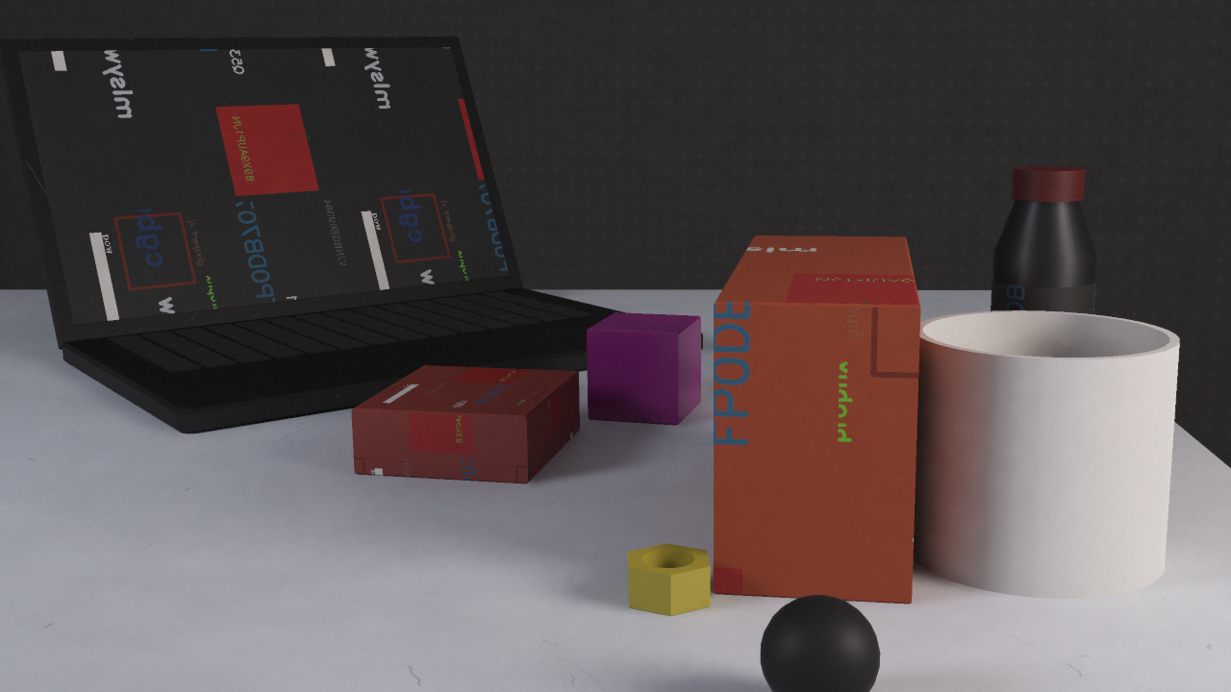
the box at 466,424 z distance from camera - 589 millimeters
sensor-to-block at 643,368 distance - 676 millimeters
closest between the nut at 668,580 and the ball at 819,648 - the ball
distance to the point at 342,47 minus distance to the point at 584,339 - 163 millimeters
